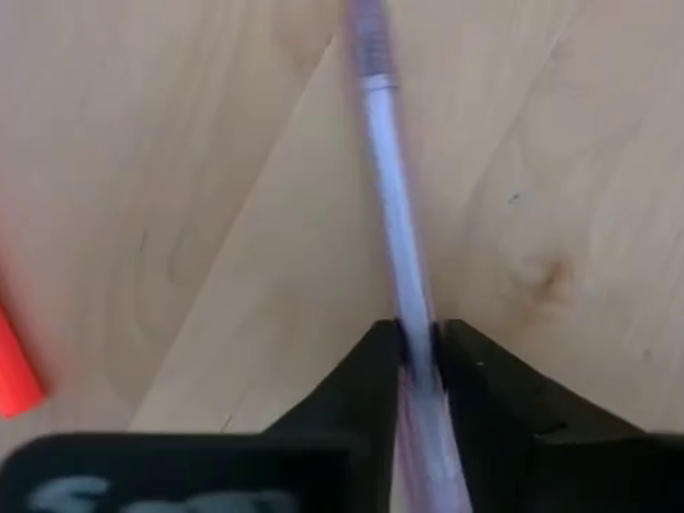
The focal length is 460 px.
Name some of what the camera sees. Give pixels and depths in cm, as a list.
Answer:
- purple pen (388,185): 10.2 cm

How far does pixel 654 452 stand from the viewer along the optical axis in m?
0.035

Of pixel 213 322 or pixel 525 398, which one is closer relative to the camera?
pixel 525 398

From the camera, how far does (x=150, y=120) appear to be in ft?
0.353

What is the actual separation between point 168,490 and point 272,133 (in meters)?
0.082

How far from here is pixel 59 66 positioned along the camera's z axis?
11.0cm

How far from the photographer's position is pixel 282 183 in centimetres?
10.5

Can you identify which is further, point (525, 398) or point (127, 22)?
point (127, 22)

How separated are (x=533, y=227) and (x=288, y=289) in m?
0.056

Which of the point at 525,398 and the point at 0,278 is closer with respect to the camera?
the point at 525,398

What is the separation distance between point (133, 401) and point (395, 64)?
98 millimetres

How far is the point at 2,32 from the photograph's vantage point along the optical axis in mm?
111

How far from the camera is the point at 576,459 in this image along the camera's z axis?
4.7 centimetres

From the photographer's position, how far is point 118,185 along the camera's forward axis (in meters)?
0.110

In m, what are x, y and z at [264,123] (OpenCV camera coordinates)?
(-0.017, -0.030, 0.104)

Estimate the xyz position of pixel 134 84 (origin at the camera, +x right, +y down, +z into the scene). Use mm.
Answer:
(-47, -39, 108)

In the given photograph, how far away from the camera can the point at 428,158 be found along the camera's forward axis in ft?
0.329
